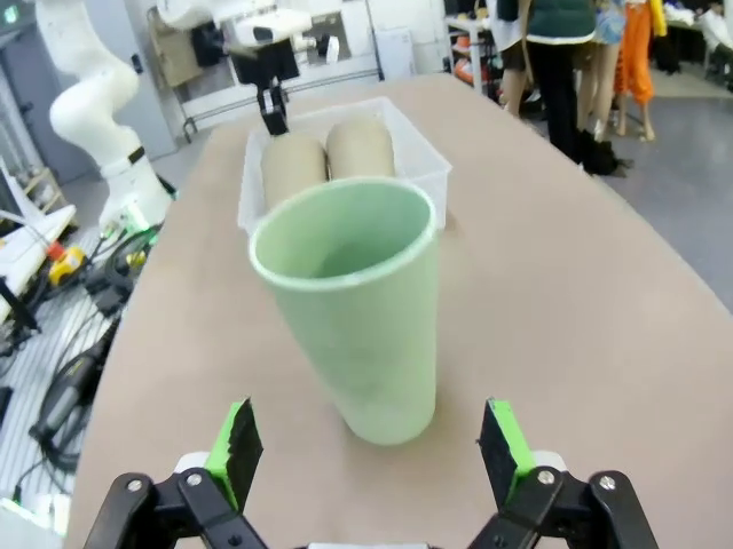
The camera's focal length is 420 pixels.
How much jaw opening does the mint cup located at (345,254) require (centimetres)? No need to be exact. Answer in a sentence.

I'd say 7 cm.

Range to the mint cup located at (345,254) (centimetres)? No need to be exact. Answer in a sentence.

The camera is 23 cm from the mint cup located at (345,254).

